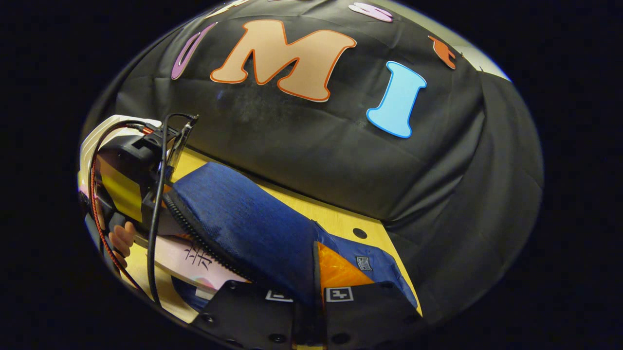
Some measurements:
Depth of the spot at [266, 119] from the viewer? ~15.3 in
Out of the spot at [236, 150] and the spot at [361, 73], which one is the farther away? the spot at [236, 150]
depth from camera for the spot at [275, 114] ~15.1 in
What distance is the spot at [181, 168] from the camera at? ~14.0 in
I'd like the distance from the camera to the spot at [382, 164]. ~17.8 in
